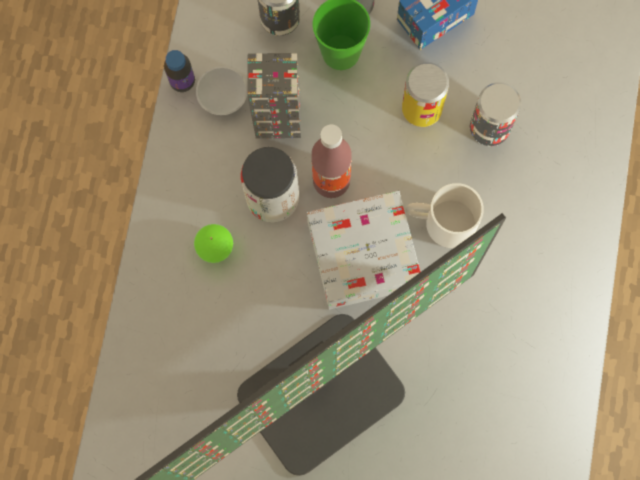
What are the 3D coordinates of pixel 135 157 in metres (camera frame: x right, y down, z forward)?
(-0.432, -0.193, 2.804)

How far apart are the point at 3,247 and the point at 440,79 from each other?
1.332m

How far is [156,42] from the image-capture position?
9.417 ft

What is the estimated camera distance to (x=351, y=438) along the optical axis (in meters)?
1.812

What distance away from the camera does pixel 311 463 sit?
5.917 feet

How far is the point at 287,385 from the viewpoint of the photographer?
1.438 metres

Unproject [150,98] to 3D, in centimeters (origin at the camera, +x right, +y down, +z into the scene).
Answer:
(-40.2, -33.6, 283.8)

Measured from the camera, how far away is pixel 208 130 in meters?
1.938

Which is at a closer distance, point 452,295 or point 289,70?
point 289,70

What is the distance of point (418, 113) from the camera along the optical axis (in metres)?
1.872

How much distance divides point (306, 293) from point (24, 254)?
3.609ft

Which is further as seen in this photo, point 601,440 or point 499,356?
point 601,440

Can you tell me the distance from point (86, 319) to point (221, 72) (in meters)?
0.969

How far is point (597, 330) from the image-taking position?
1.856 m

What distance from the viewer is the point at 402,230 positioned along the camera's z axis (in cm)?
182.5

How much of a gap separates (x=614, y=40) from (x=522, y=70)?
161 millimetres

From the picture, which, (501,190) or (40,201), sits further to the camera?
(40,201)
